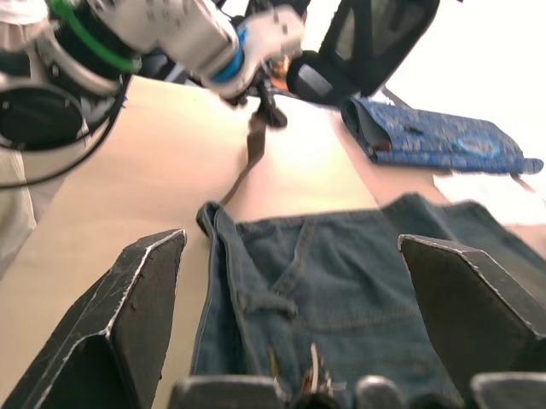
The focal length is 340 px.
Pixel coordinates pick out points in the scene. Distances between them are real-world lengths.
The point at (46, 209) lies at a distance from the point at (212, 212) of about 154 millimeters.
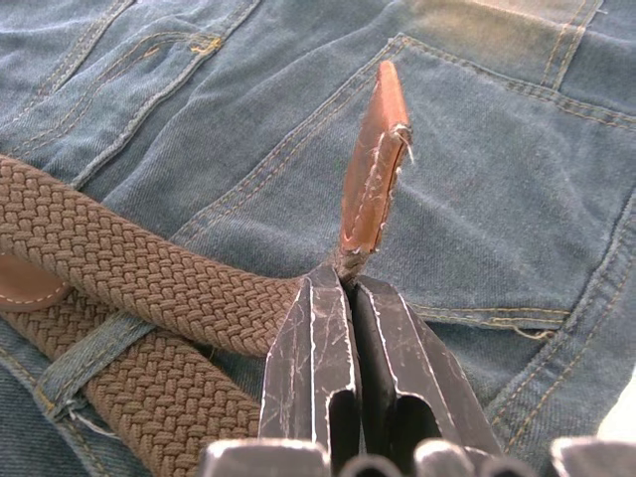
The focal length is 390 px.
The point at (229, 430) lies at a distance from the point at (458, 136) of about 152 millimeters.
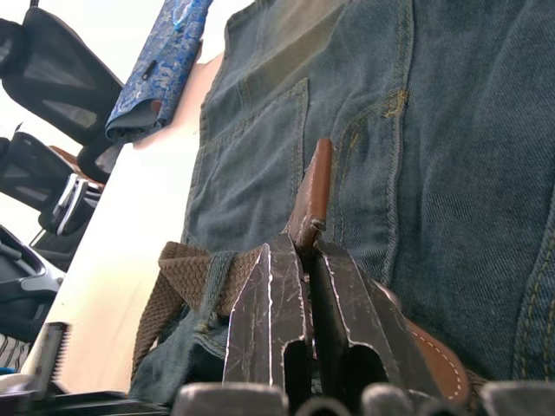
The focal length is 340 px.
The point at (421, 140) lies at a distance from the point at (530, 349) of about 102 millimeters.
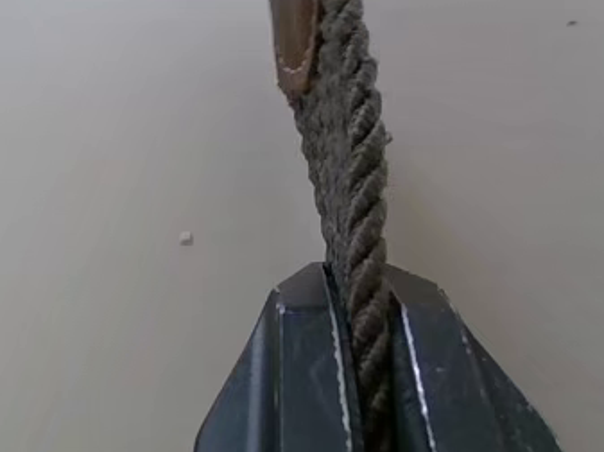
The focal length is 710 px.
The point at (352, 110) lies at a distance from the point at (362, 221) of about 14 millimeters.
